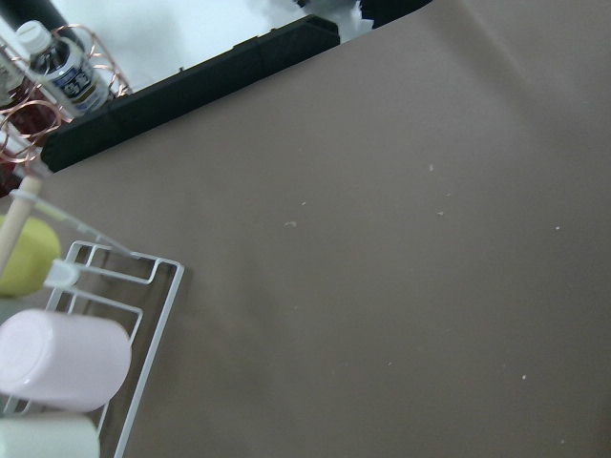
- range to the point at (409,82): 22.7 inches
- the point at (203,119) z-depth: 21.3 inches
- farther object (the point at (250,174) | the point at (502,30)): The point at (502,30)
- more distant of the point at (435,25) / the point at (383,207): The point at (435,25)
